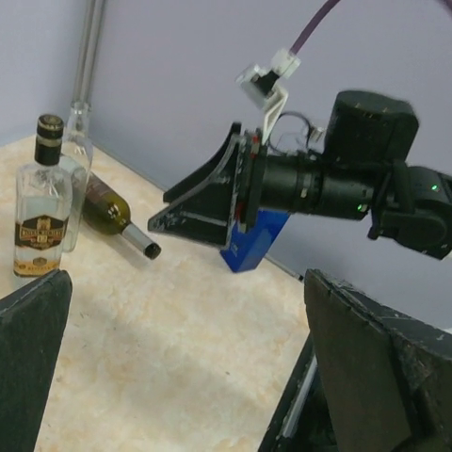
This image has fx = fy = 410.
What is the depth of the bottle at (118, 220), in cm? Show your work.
Real span ~ 6.1 cm
Edge pixels: (107, 234), (129, 208)
Span in the image = sqrt((129 - 107)**2 + (234 - 208)**2) = 34 px
Distance from the camera = focal length * real span / span in the image = 410 * 6.1 / 34 = 73.6 cm
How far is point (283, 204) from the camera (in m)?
0.390
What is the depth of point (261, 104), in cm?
37.2
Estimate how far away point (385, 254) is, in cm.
78.3
